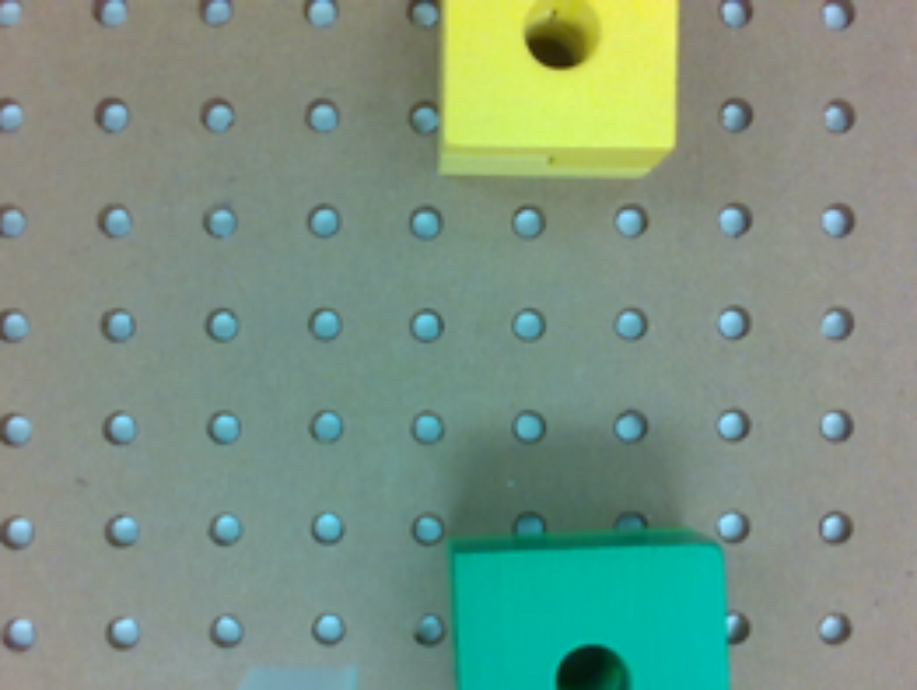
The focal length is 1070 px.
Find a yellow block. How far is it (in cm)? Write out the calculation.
Location: (554, 85)
Edges: (442, 89), (673, 89)
Size in the image = 673 - 442 = 231 px
Physical size ~ 5.0 cm
Depth = focal length * physical size / size in the image = 1070 * 5.0 / 231 = 23.2 cm
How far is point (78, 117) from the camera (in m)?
0.262
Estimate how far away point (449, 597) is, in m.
0.267
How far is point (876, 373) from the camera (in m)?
0.268
